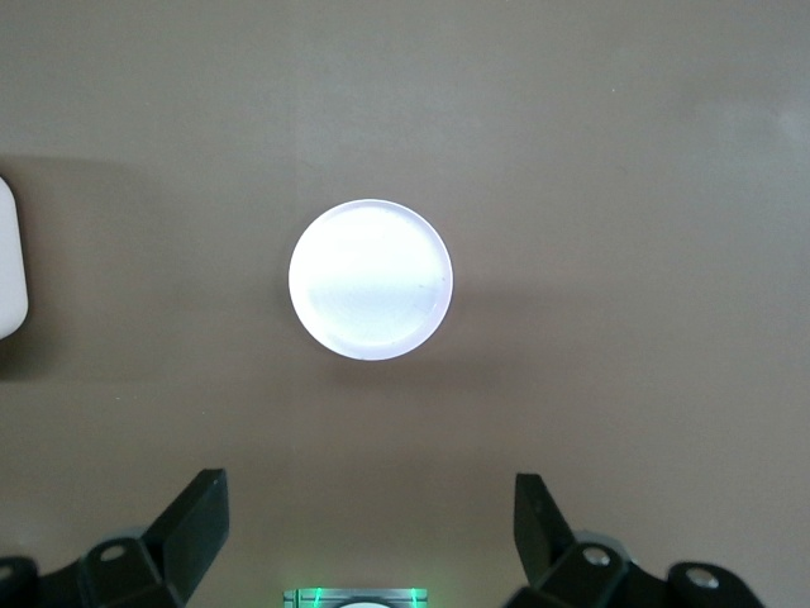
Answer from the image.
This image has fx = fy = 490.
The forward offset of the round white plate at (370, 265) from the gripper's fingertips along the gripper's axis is sixteen inches.
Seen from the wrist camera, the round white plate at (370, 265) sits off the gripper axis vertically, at two inches up.
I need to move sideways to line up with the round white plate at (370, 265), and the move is one inch left.
